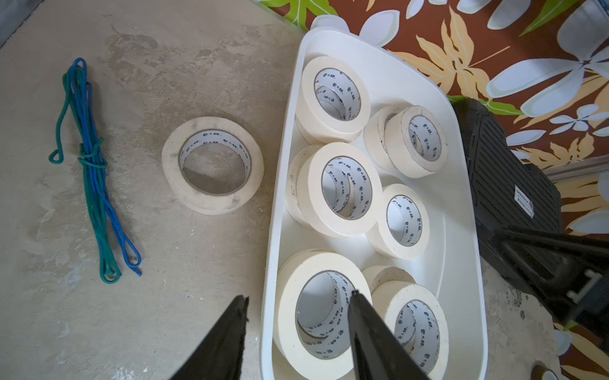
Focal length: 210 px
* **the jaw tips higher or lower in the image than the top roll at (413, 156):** lower
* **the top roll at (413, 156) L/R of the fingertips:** right
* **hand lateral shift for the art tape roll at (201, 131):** left by 4.8 inches
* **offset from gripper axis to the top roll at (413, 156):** right by 7.1 inches and down by 1.1 inches
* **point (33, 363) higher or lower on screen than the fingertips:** lower
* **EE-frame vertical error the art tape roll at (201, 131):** up by 1.1 inches
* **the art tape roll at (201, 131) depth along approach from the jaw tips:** 7.7 inches
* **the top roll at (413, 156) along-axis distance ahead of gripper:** 10.5 inches
